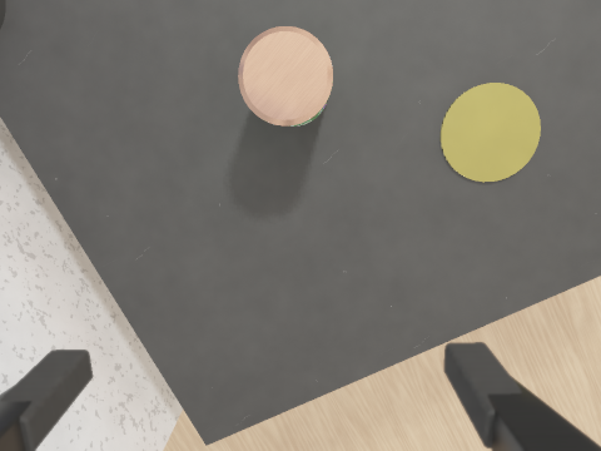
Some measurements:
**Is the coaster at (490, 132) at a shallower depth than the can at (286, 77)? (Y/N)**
N

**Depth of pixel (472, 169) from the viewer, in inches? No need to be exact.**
Close to 17in.

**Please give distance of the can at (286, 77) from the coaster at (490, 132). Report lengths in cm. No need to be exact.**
Somewhere around 22cm.

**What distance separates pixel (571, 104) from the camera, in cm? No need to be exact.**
42cm.

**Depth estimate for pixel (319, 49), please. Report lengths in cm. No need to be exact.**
The camera is 30cm from pixel (319, 49).

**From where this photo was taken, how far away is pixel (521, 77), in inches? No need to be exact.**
Maybe 16in.

